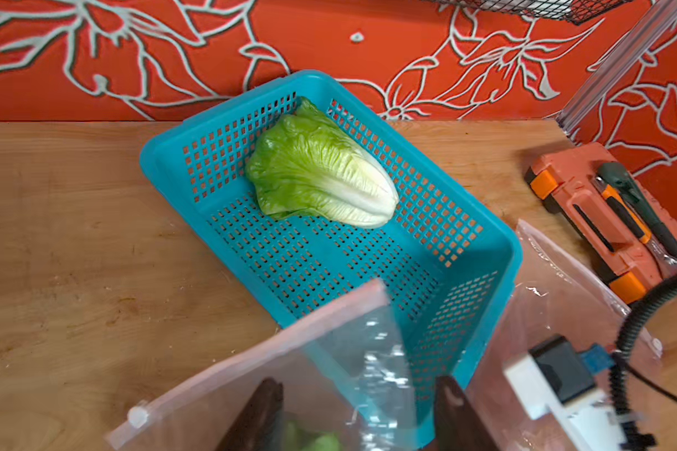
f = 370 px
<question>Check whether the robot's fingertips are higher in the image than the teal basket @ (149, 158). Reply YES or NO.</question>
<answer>NO.</answer>
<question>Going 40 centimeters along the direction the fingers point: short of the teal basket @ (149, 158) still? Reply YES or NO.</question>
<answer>NO.</answer>
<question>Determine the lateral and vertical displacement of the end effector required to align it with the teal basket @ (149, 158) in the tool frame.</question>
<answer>191 millimeters left and 48 millimeters down.</answer>
